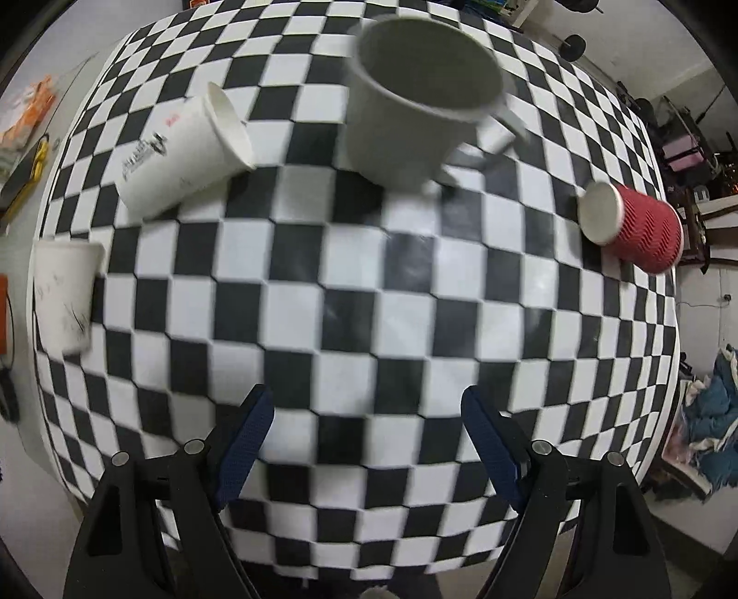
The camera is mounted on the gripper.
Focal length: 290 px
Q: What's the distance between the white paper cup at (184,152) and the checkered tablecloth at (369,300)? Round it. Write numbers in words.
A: fourteen centimetres
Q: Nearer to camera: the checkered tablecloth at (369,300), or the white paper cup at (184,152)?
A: the white paper cup
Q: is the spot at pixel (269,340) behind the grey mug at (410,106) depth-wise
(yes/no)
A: yes
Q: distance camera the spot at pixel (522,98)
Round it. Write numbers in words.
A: twenty centimetres
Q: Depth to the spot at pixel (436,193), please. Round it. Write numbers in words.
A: nineteen centimetres
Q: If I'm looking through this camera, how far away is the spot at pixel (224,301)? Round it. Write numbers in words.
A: seventeen centimetres
